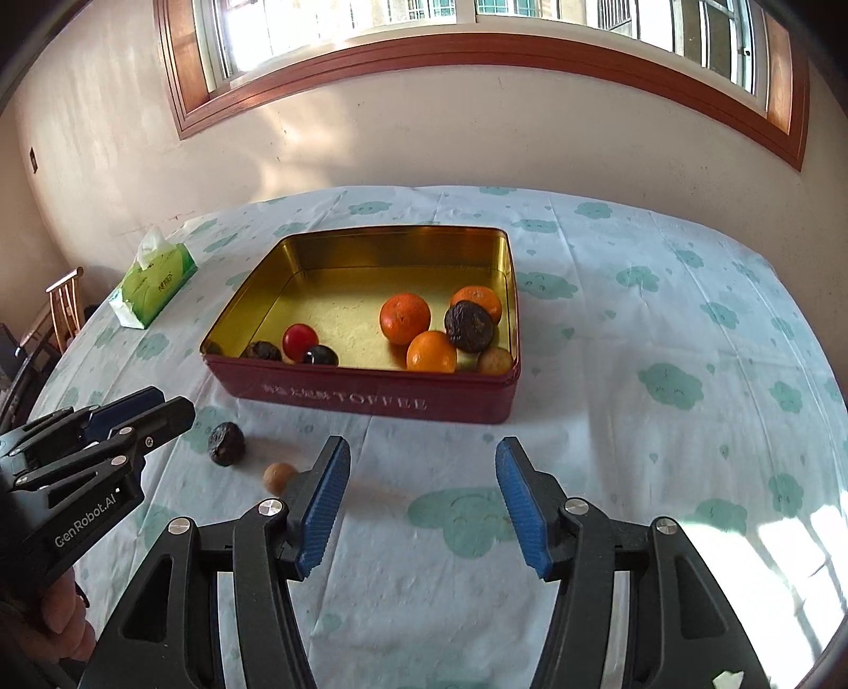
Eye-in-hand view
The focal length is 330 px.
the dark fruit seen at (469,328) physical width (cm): 3.4
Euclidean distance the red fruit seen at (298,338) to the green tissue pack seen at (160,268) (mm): 307
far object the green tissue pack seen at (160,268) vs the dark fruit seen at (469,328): green tissue pack
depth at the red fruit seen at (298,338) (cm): 24.5
